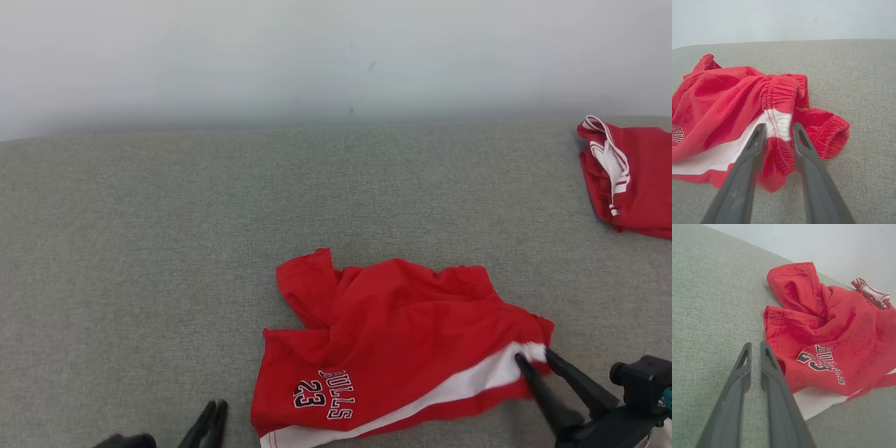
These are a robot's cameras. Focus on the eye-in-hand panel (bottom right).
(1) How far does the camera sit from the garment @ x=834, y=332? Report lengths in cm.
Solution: Somewhere near 20.3 cm.
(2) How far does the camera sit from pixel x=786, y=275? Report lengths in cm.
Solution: Somewhere near 22.6 cm.
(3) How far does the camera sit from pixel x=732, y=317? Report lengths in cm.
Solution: Somewhere near 16.9 cm.
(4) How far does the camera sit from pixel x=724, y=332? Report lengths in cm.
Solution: Somewhere near 15.1 cm.
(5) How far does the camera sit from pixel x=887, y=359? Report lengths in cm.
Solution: Somewhere near 21.5 cm.
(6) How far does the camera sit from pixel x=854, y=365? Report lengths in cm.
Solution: Somewhere near 21.1 cm.
